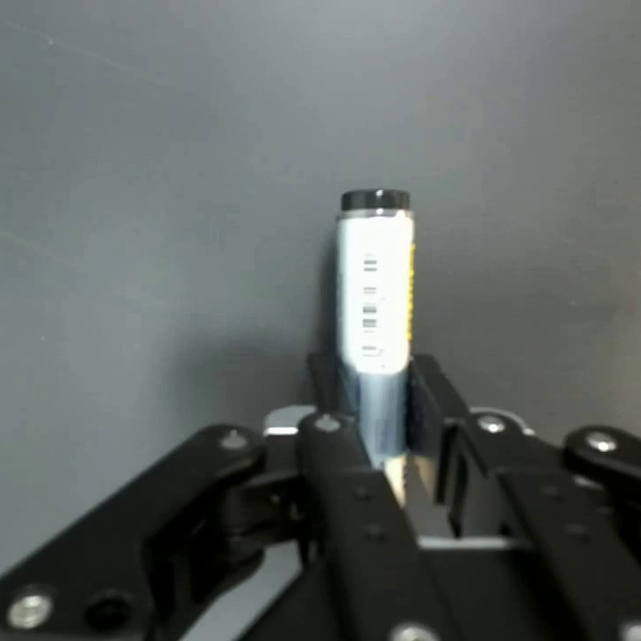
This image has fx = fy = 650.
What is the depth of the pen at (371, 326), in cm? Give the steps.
Actual size ≈ 1.9 cm
Edges: (335, 326), (411, 328)
Apparent size = sqrt((411 - 335)^2 + (328 - 326)^2) = 76 px
Distance from the camera = focal length * actual size / apparent size = 650 * 1.9 / 76 = 16.2 cm
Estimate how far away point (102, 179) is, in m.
0.20
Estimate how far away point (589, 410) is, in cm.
19.4
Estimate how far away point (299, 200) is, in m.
0.19
